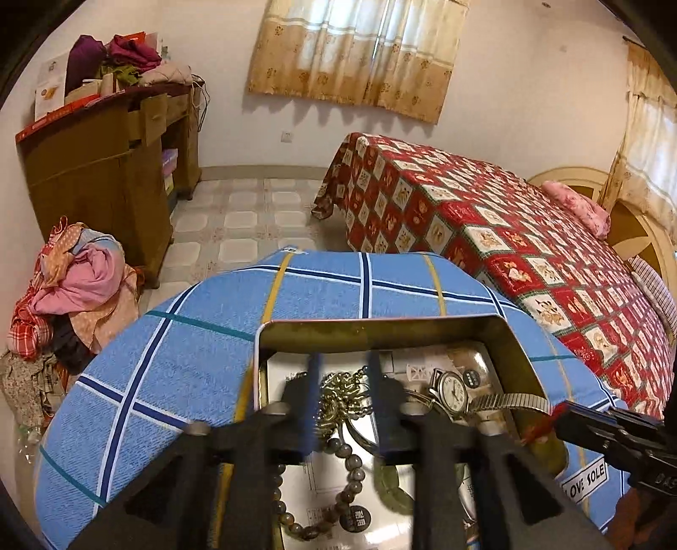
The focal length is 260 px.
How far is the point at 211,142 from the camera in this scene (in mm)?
1528

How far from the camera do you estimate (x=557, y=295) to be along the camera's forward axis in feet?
1.153

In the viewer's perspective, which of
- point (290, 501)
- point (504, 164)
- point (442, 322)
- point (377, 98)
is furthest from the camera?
point (504, 164)

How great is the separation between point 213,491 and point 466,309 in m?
0.268

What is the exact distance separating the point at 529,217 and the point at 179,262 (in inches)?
57.26

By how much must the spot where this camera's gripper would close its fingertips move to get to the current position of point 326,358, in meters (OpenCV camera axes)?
(-0.011, 0.015, 0.057)

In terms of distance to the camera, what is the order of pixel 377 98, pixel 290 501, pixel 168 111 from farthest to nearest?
pixel 377 98 > pixel 168 111 > pixel 290 501

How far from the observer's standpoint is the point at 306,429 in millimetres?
73

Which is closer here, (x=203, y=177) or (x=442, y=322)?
(x=442, y=322)

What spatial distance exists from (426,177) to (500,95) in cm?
218.4

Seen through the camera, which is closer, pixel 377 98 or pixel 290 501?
pixel 290 501

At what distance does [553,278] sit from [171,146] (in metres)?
1.810

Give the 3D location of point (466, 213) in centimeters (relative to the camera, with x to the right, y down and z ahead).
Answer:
(27.8, -17.2, 51.2)

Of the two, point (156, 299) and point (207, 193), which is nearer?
point (156, 299)

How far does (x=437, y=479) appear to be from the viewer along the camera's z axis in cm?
4.6

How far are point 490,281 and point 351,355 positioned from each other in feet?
1.136

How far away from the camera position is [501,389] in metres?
0.190

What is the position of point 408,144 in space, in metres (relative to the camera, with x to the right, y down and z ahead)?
(0.304, -0.659, 1.009)

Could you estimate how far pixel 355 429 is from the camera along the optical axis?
154mm

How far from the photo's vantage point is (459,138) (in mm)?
1923

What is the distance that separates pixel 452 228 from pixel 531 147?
93.24 inches

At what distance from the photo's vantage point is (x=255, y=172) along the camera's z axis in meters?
1.815

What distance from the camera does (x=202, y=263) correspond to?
1.088m

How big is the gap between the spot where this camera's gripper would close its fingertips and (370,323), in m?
0.051

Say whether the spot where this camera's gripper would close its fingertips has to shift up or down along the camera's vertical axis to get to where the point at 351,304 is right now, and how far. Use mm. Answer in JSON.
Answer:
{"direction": "up", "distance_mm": 24}

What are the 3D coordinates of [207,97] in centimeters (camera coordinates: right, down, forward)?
(-92.9, -134.6, 125.2)

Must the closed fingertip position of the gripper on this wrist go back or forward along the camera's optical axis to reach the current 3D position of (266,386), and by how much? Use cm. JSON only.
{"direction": "forward", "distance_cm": 2.8}
